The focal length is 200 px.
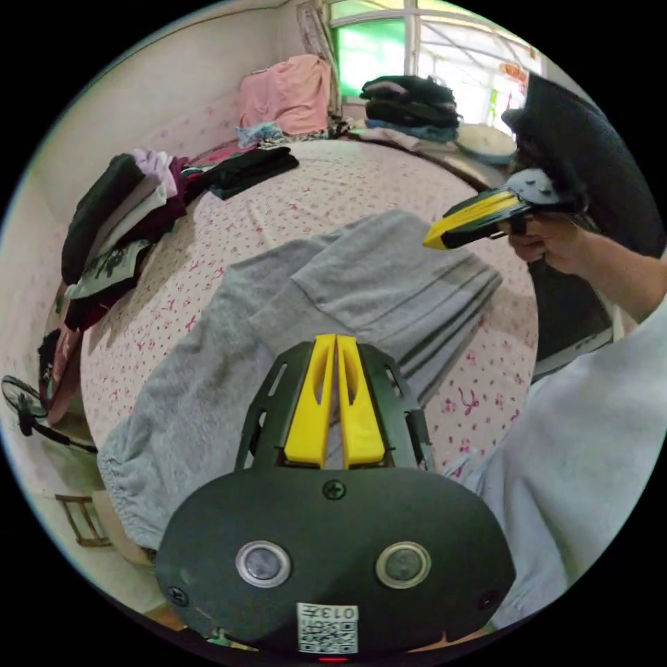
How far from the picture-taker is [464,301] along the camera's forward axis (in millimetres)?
309

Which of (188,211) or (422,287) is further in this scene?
(188,211)

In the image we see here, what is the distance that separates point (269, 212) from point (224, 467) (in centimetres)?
61.1

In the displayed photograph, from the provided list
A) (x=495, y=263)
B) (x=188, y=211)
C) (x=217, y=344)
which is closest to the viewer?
(x=217, y=344)

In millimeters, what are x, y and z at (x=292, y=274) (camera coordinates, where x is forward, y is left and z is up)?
(346, 84, 119)

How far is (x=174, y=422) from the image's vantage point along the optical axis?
0.232 m

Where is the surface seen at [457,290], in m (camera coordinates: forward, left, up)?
(0.323, -0.226, 0.091)

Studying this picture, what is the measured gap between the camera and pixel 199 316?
0.355 m

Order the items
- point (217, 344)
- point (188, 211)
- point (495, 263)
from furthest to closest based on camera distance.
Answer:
point (188, 211) > point (495, 263) > point (217, 344)

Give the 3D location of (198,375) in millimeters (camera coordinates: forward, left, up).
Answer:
(265, 225, -60)

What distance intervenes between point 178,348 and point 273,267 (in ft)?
0.765

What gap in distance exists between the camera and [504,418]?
0.800 feet

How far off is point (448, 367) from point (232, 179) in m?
0.896

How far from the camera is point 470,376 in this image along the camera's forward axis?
27.9 cm

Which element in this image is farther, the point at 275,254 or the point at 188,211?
the point at 188,211

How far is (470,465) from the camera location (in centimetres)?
22.2

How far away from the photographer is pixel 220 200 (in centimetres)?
56.7

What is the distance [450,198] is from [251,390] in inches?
31.37

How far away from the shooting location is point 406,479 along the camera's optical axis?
0.048 m

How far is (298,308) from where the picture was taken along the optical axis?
1.023 ft

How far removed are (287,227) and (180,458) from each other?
538 millimetres

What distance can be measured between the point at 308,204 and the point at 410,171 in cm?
49.9
